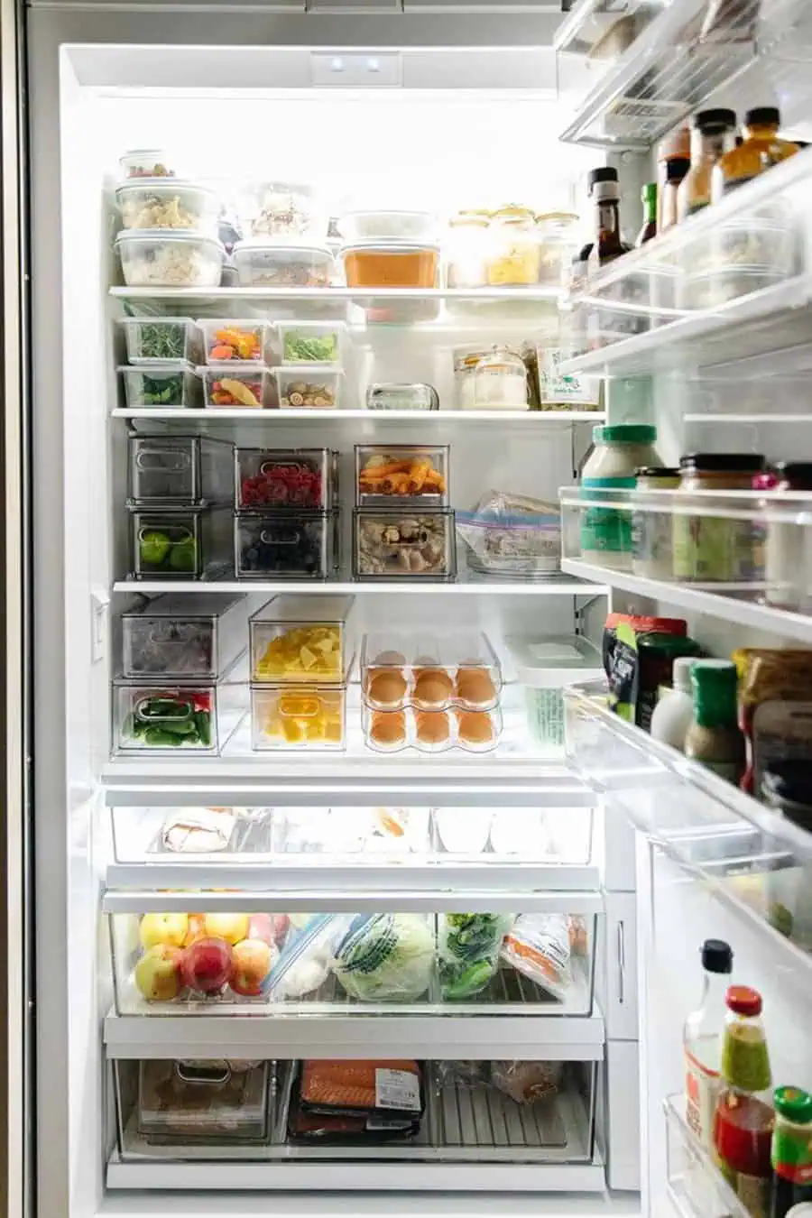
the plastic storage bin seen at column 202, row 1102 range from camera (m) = 1.8
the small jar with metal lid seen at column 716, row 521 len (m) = 0.1
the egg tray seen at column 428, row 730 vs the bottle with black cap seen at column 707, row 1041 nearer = bottle with black cap
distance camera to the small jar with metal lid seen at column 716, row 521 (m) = 1.2
